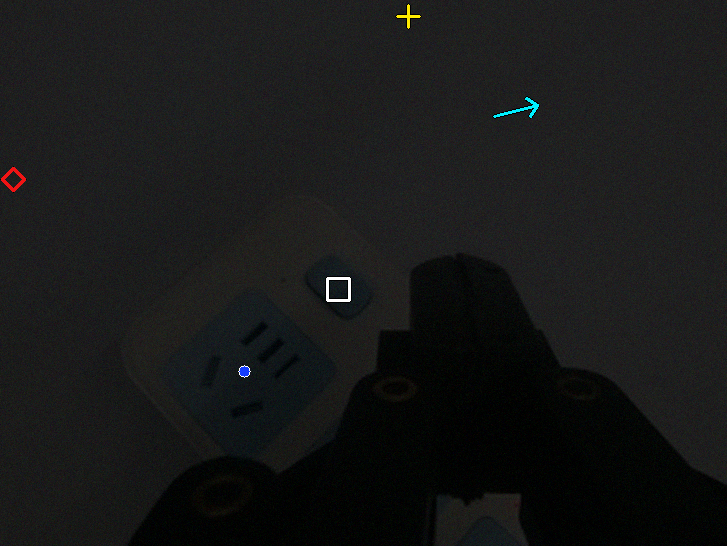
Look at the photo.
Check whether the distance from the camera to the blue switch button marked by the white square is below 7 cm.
no
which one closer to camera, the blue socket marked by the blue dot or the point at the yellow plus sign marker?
Going with the blue socket marked by the blue dot.
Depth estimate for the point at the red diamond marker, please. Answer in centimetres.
Estimated at 19.0 cm.
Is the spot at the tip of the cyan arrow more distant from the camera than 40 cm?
no
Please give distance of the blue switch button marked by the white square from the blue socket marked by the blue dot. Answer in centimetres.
approx 3.3 cm
